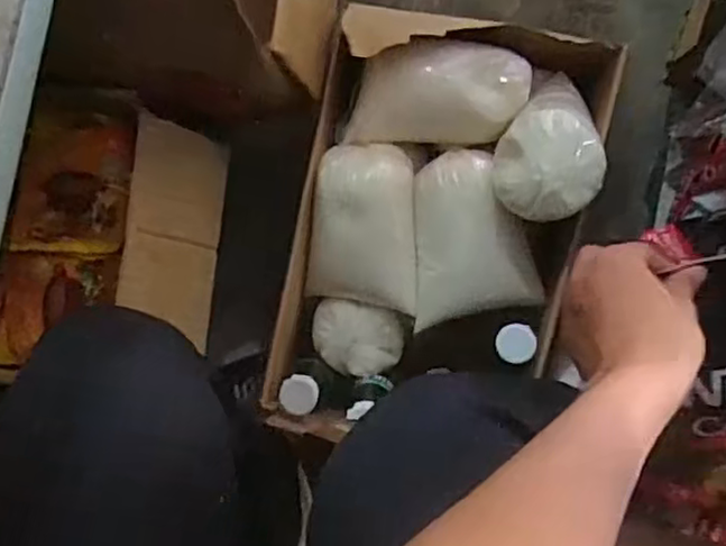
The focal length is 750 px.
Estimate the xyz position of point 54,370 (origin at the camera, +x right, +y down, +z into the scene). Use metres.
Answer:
(-0.171, 0.054, 0.415)

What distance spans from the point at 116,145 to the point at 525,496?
52.3 cm

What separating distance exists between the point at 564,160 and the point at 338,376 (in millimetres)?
317

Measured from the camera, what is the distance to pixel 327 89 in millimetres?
723

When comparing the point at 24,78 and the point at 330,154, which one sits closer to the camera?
the point at 24,78

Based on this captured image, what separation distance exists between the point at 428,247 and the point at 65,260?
340mm

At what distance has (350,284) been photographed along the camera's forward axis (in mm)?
738

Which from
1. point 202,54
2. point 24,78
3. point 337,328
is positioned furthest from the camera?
point 337,328

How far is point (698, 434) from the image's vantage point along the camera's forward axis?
579mm

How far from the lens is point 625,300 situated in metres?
0.460

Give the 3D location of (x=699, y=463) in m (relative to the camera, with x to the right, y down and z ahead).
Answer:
(0.278, 0.157, 0.631)

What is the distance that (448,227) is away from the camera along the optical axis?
71.6 centimetres

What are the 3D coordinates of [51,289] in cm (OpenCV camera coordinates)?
(-28.5, 1.5, 68.2)

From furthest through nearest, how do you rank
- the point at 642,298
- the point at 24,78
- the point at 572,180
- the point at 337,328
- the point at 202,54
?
the point at 337,328 → the point at 202,54 → the point at 572,180 → the point at 642,298 → the point at 24,78

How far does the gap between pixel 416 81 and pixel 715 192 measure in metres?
0.284

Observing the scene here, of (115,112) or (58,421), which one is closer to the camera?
(58,421)

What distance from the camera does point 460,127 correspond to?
2.352 ft

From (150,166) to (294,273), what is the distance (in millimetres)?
170

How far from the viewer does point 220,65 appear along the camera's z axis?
0.705 metres

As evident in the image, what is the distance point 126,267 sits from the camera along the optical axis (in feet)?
2.089

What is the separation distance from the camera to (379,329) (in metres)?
0.770

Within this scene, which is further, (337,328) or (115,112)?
(337,328)

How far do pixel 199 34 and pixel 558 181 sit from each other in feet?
1.155
